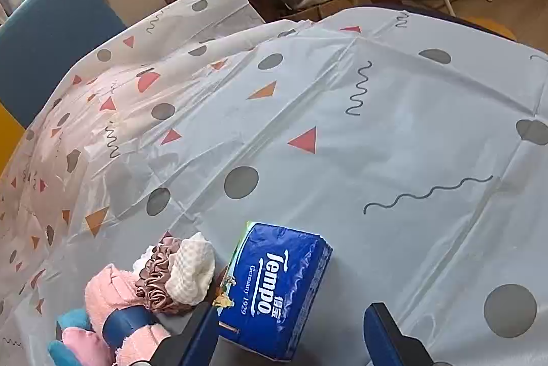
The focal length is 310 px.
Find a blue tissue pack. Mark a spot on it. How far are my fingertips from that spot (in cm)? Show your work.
Where the fingertips would meet: at (292, 310), depth ≈ 12.9 cm
Blue tissue pack: at (276, 291), depth ≈ 16.6 cm
Ahead = object depth - fingertip depth = 16.6 - 12.9 = 3.7 cm
Right of the fingertips ≈ -0.8 cm
Down from the fingertips ≈ -0.1 cm
Distance = sqrt(ahead^2 + right^2 + down^2) = sqrt(3.7^2 + (-0.8)^2 + (-0.1)^2) = 3.8 cm
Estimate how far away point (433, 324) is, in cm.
15.1
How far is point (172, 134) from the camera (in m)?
0.325
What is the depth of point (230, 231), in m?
0.233
